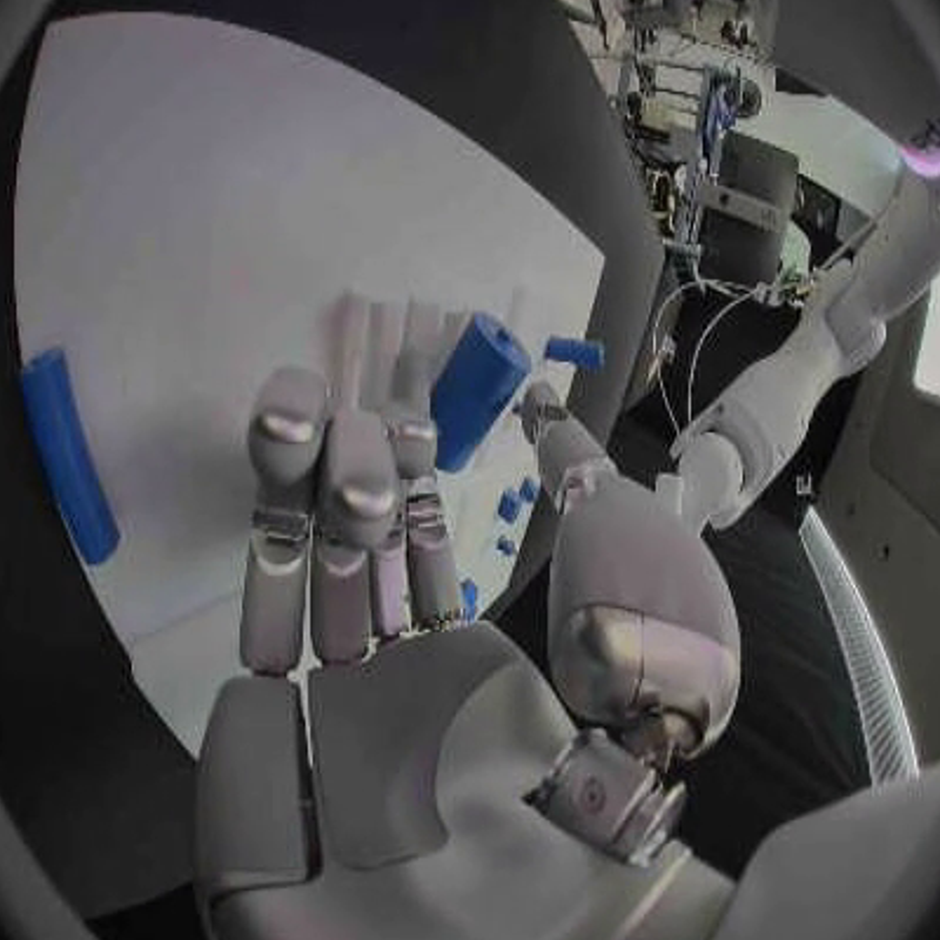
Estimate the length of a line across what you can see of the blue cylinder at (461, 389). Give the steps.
Real size ≈ 3.1 cm
Edge pixels: (441, 376), (497, 414)
Apparent size = sqrt((497 - 441)^2 + (414 - 376)^2) = 68 px
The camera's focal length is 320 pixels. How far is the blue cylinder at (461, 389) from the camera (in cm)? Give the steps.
Depth = focal length * real size / apparent size = 320 * 3.1 / 68 = 14.6 cm
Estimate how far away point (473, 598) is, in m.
0.31
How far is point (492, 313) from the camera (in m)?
0.19
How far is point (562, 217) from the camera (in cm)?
21.2
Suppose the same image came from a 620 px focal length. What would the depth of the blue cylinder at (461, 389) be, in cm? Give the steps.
Depth = focal length * real size / apparent size = 620 * 3.1 / 68 = 28.3 cm
